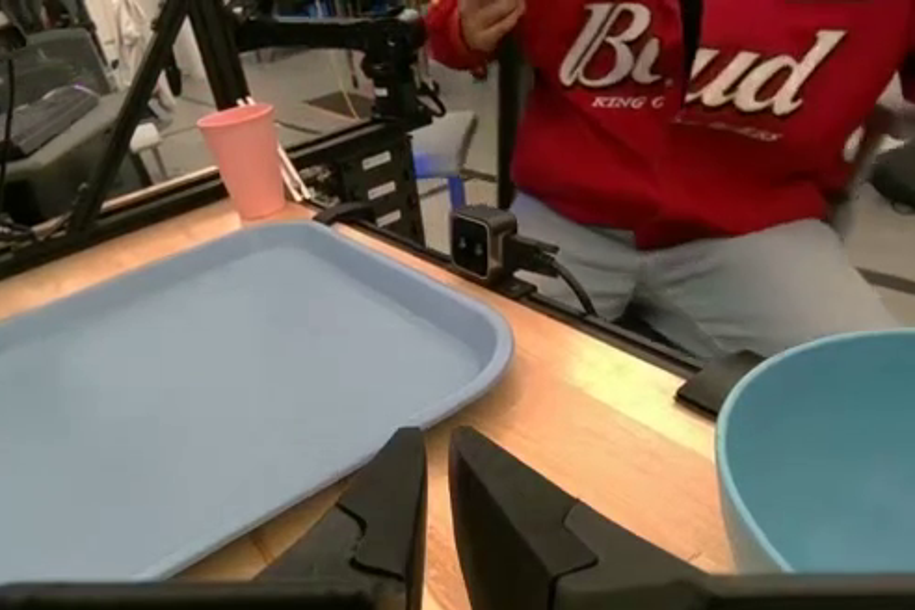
Distance from the end of the fingers to the blue bowl @ [841, 417], please.
(A) 32.5 centimetres
(B) 19.5 centimetres
B
